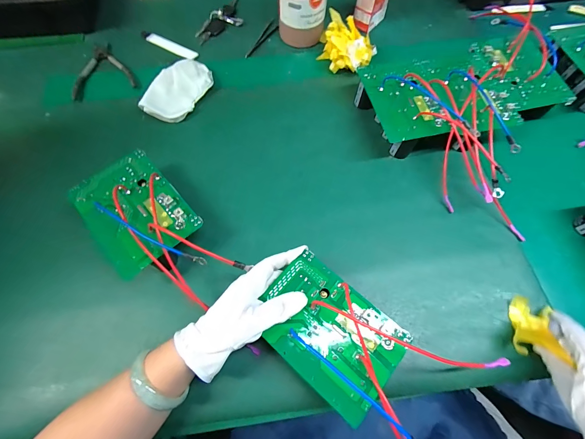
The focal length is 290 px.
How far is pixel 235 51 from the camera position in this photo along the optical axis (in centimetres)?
57.7

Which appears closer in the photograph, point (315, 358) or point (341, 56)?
point (315, 358)

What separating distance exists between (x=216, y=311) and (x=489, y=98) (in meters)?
0.51

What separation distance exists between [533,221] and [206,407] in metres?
0.54

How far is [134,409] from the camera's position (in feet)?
0.97

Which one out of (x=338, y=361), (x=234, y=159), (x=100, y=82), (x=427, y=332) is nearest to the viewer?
(x=338, y=361)

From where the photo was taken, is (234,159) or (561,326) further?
(234,159)

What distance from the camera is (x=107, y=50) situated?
0.57 metres

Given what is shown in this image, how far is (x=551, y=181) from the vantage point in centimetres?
48.3

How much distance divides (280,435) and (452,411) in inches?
9.47

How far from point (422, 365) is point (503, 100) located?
418 millimetres

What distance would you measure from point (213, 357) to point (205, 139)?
1.128 ft

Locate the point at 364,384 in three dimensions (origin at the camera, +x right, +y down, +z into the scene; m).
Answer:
(0.075, 0.171, 0.300)

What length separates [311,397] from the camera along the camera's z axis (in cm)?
34.9

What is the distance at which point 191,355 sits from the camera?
0.29 metres

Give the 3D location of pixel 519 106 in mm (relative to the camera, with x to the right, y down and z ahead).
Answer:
(357, -178, 455)

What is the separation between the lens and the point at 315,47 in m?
0.58

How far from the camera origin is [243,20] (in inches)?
23.94

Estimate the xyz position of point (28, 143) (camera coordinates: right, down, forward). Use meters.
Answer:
(-0.551, -0.158, 0.605)

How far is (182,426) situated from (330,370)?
0.18m

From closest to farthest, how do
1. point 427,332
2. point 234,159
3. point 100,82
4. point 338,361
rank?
point 338,361, point 427,332, point 234,159, point 100,82

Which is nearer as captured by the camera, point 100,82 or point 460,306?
point 460,306

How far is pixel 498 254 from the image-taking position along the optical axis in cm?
41.7
